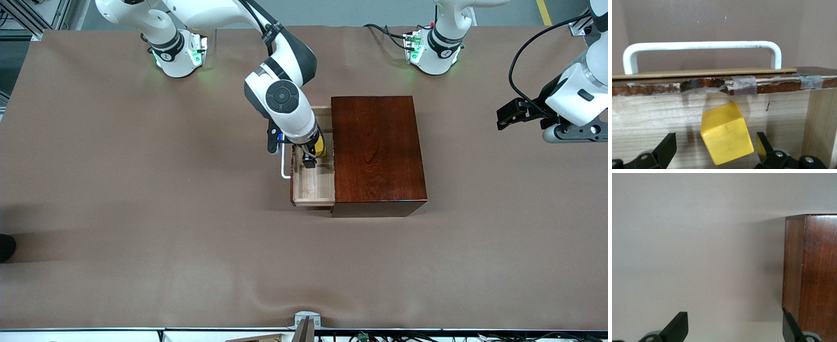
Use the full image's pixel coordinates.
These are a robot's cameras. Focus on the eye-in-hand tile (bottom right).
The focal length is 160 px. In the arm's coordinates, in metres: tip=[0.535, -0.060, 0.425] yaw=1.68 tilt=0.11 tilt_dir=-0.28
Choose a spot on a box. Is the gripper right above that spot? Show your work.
Box: pixel (835, 279)
Spot straight below the gripper: (747, 254)
Error right in the image ≈ 0.215 m
Error up in the image ≈ -0.029 m
Image right, in the arm's axes = (cos(yaw), sin(yaw)) = (cos(1.68), sin(1.68)) = (-0.109, 0.994)
Image up, in the arm's axes = (-sin(yaw), cos(yaw)) = (-0.994, -0.109)
Move = error right × image right + error up × image up = 0.215 × (-0.109, 0.994) + (-0.029) × (-0.994, -0.109) = (0.005, 0.217) m
Target = tip + move = (0.535, -0.060) + (0.005, 0.217) = (0.540, 0.157) m
Distance to move = √(0.005² + 0.217²) = 0.217 m
Lined up (within 0.02 m)? 0.217 ≥ 0.02, so no
